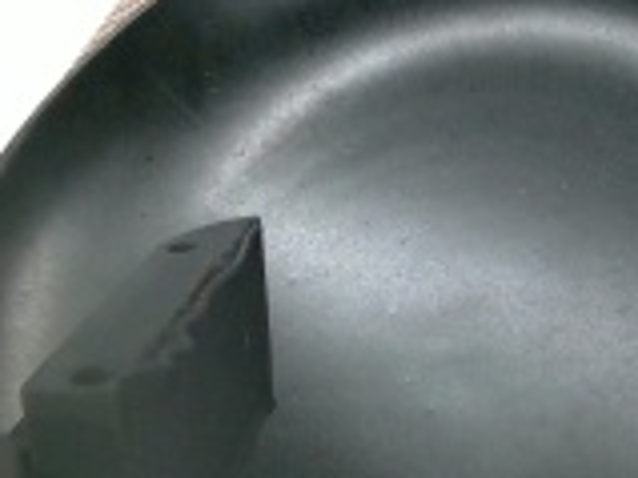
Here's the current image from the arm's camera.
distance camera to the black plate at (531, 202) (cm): 16
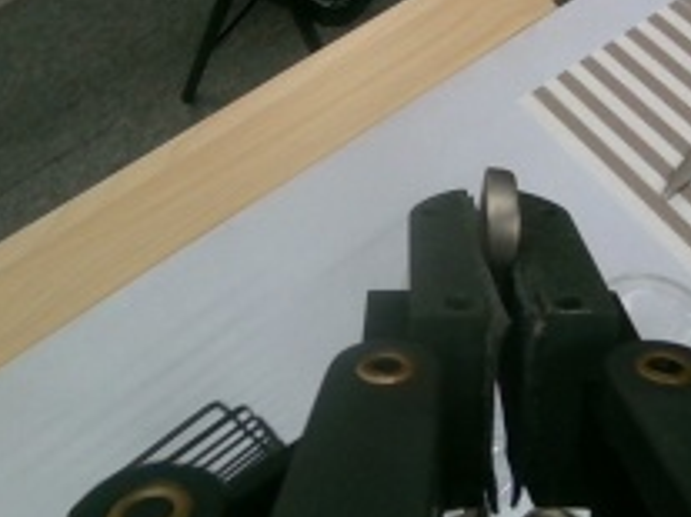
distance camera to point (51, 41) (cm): 143
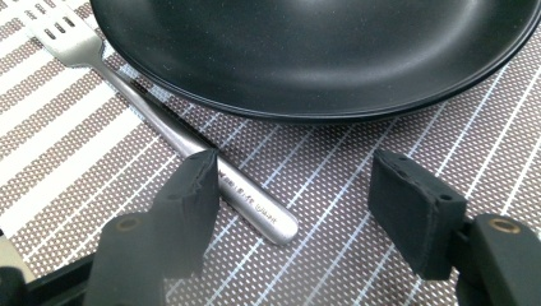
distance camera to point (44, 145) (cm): 12
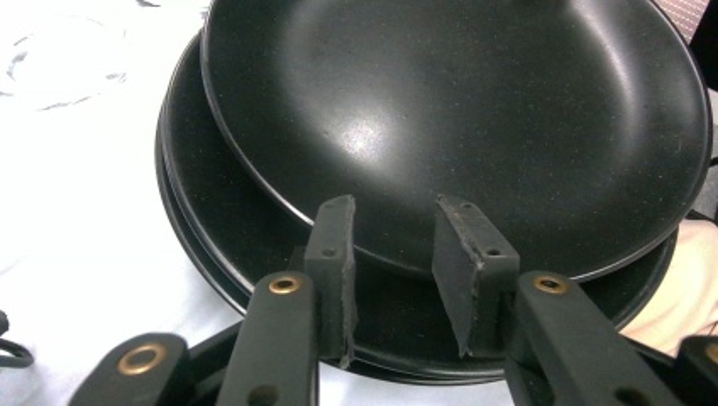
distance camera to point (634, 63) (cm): 18
